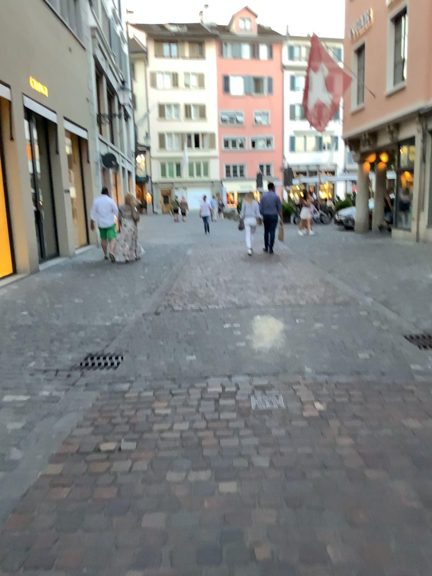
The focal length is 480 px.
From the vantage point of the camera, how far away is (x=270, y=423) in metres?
2.85

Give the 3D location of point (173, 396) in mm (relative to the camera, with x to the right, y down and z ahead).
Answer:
(-292, 799, 3342)

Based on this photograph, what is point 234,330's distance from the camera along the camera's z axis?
4816 millimetres

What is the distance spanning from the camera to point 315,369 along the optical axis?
12.3ft

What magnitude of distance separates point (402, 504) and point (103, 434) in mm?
1649

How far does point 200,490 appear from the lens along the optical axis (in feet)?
7.19

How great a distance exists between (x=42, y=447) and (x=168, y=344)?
1944 mm

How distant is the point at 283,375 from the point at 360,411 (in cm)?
78

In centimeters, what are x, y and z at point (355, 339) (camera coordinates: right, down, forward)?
(130, 54, 442)

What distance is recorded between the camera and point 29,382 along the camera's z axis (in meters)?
3.74

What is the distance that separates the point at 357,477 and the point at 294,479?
297 millimetres

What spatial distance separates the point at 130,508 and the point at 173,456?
1.47 feet

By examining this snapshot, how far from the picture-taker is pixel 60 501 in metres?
2.18

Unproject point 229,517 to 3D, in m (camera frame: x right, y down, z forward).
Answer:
(0.06, 0.98, 1.99)

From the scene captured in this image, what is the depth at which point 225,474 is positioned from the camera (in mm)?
2314

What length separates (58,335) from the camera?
4.96 metres

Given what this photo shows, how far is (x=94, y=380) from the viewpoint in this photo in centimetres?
375
